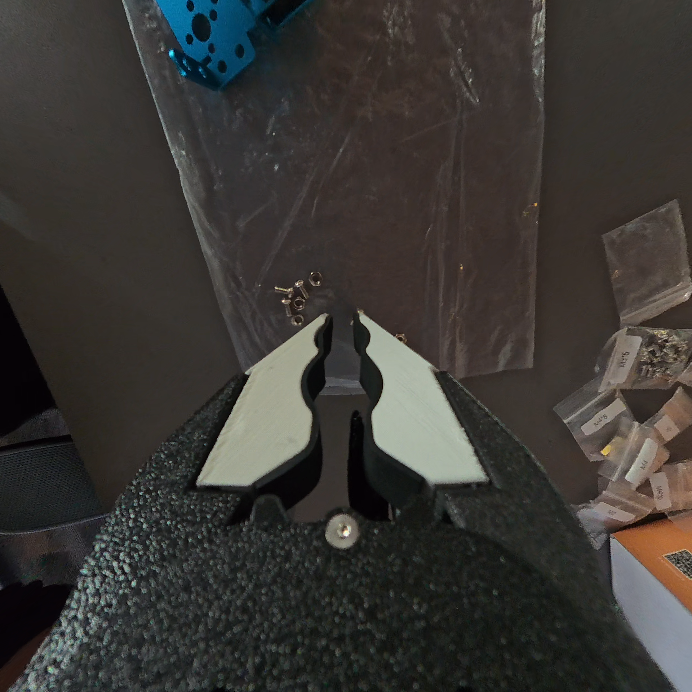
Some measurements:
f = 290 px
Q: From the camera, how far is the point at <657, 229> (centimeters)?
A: Maybe 15.6 centimeters.
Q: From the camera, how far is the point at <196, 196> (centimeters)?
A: Maybe 14.3 centimeters.
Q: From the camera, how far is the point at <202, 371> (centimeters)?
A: Maybe 17.1 centimeters.
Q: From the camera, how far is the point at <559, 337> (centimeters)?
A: Maybe 17.3 centimeters.
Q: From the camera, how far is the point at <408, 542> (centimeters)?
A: Maybe 5.0 centimeters.
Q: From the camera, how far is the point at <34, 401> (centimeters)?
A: Maybe 20.8 centimeters.
